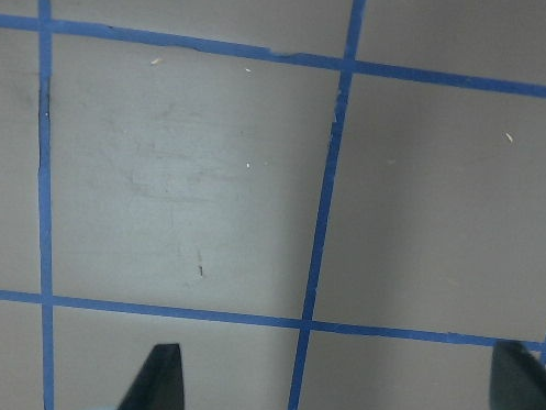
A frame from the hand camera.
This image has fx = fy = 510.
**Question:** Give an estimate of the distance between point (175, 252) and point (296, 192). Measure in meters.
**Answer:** About 0.121 m apart.

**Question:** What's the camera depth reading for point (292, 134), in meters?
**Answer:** Roughly 0.429 m from the viewpoint.

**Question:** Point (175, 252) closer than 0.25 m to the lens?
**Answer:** no

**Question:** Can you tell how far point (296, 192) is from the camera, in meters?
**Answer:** It's roughly 0.444 m from the lens.

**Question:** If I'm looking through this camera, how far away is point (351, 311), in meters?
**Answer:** About 0.477 m.

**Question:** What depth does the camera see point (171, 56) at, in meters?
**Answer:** It's roughly 0.414 m from the lens.

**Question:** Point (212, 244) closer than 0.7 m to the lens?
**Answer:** yes

